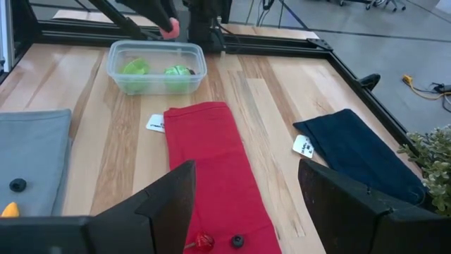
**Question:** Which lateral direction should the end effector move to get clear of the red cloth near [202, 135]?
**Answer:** right

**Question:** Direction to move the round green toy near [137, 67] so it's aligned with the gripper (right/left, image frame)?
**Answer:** right

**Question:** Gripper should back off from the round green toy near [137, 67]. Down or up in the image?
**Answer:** down

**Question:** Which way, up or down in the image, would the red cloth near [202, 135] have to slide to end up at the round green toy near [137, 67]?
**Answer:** up

